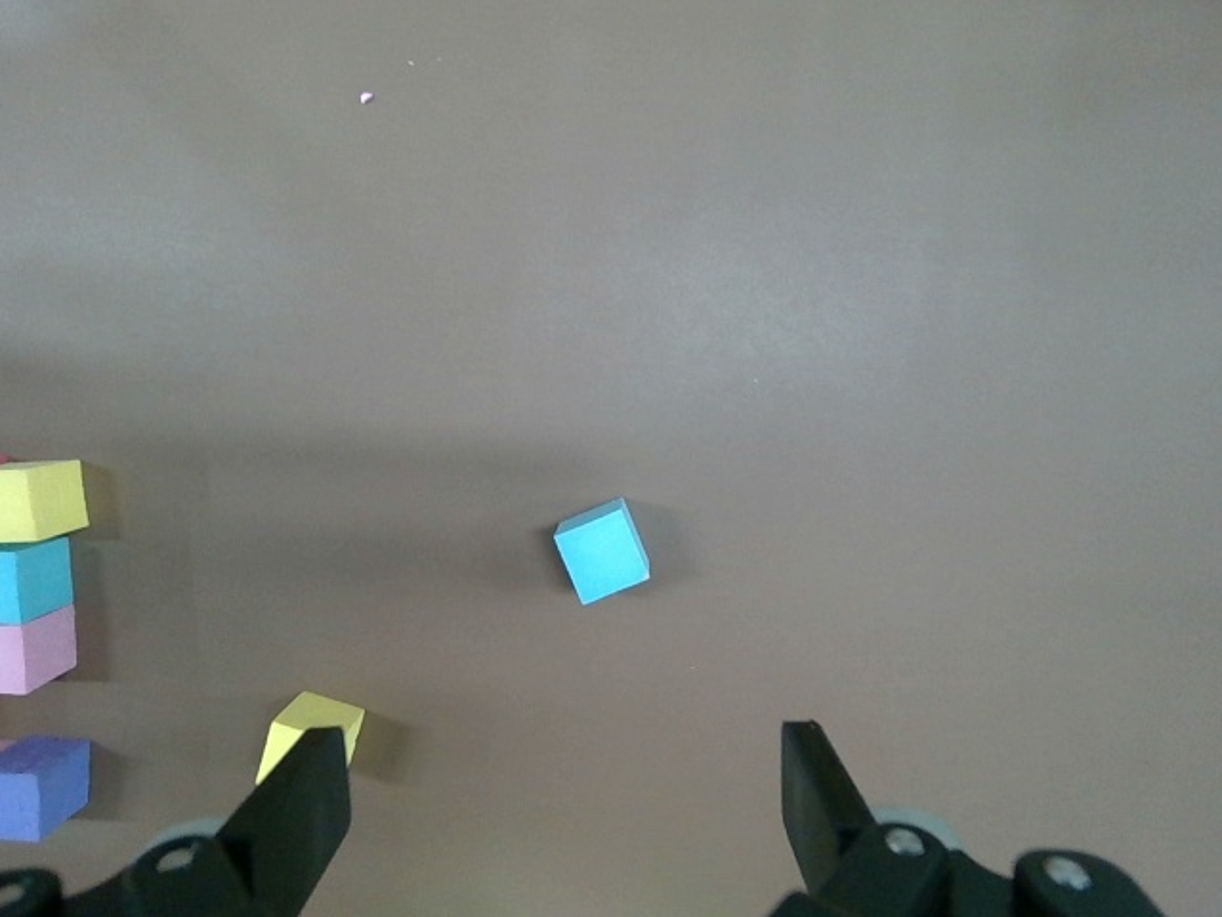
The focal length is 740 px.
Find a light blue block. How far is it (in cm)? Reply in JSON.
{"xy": [600, 545], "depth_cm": 58.6}
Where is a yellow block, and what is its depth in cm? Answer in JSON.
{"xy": [41, 491], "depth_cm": 60.4}
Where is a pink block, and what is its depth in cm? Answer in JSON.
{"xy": [41, 648], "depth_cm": 62.2}
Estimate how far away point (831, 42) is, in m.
0.589
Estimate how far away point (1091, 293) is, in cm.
60.9
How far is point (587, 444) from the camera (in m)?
0.633
